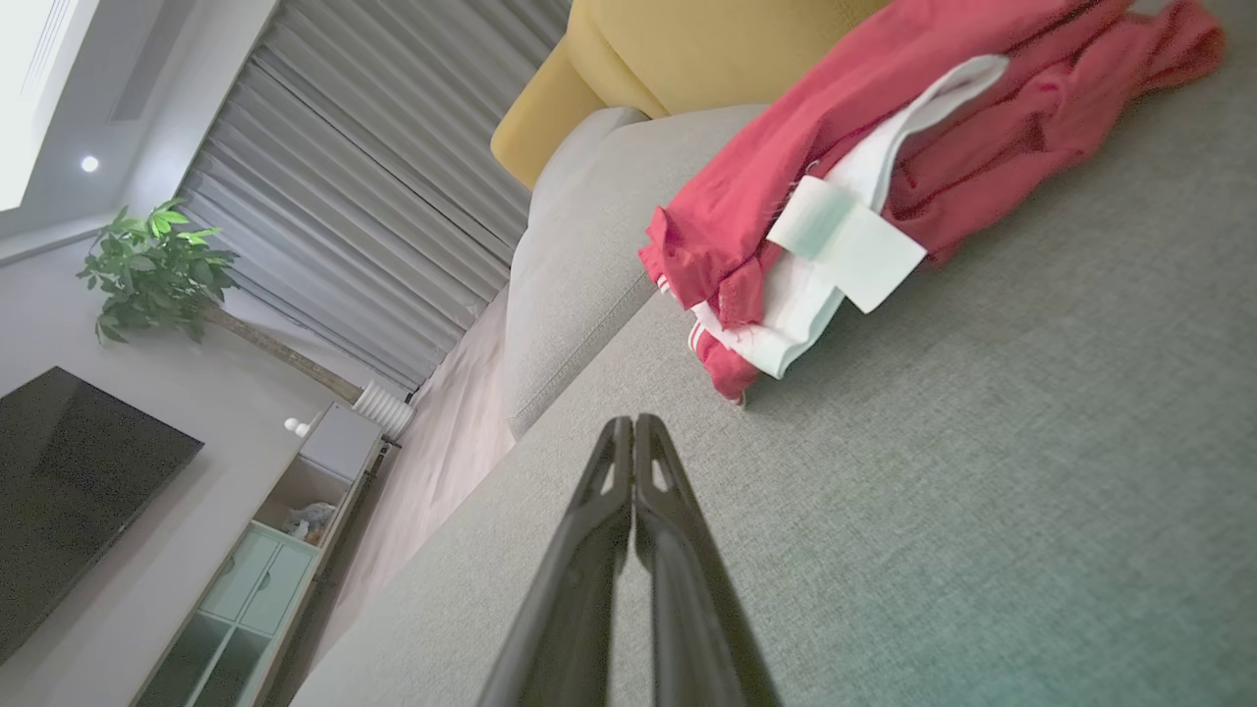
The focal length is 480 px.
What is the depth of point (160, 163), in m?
3.009
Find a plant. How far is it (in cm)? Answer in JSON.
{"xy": [156, 265], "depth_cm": 249.6}
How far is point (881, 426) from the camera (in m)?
0.164
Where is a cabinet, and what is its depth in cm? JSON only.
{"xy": [286, 550], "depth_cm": 209.7}
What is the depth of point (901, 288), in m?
0.190
